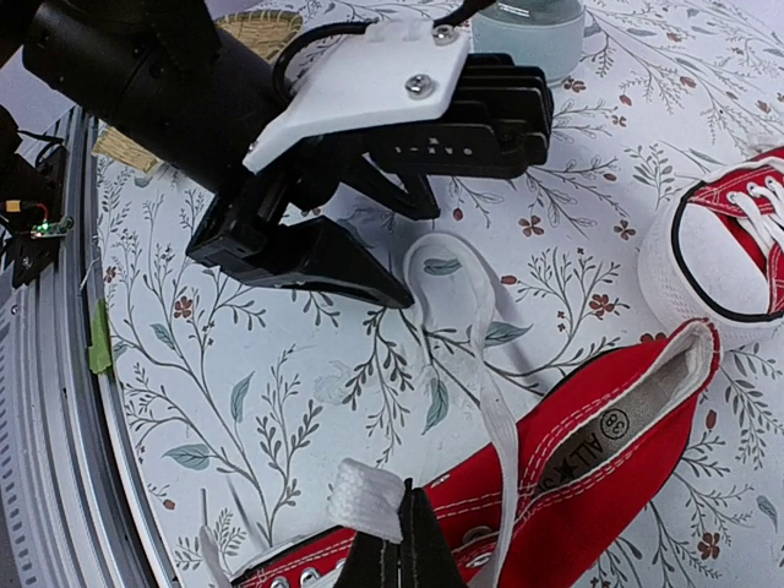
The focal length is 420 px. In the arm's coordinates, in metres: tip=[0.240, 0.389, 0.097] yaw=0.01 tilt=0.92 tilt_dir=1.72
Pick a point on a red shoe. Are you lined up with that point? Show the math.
Red shoe: pixel (603, 441)
Where the gripper would land if lowered vertically: (436, 495)
Error right in the image ~ 0.073 m
Error up in the image ~ 0.015 m
Image right, in the arm's axes = (cos(yaw), sin(yaw)) = (cos(0.01), sin(0.01)) = (1.000, 0.010)
Image up, in the arm's axes = (-sin(yaw), cos(yaw)) = (-0.010, 1.000)
Move = error right * image right + error up * image up = 0.073 * (1.000, 0.010) + 0.015 * (-0.010, 1.000) = (0.073, 0.016) m
Goal = tip + move = (0.240, 0.389) + (0.073, 0.016) = (0.313, 0.405) m
Distance to move = sqrt(0.073**2 + 0.016**2) = 0.075 m
Lined up (within 0.02 m)? 0.075 >= 0.02, so no
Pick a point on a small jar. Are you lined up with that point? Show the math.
Small jar: pixel (540, 31)
Where the gripper would land if lowered vertically: (436, 495)
Error right in the image ~ 0.090 m
Error up in the image ~ 0.244 m
Image right, in the arm's axes = (cos(yaw), sin(yaw)) = (cos(0.01), sin(0.01)) = (1.000, 0.010)
Image up, in the arm's axes = (-sin(yaw), cos(yaw)) = (-0.010, 1.000)
Move = error right * image right + error up * image up = 0.090 * (1.000, 0.010) + 0.244 * (-0.010, 1.000) = (0.088, 0.245) m
Goal = tip + move = (0.240, 0.389) + (0.088, 0.245) = (0.328, 0.634) m
Distance to move = sqrt(0.088**2 + 0.245**2) = 0.260 m
Lined up (within 0.02 m)? 0.260 >= 0.02, so no
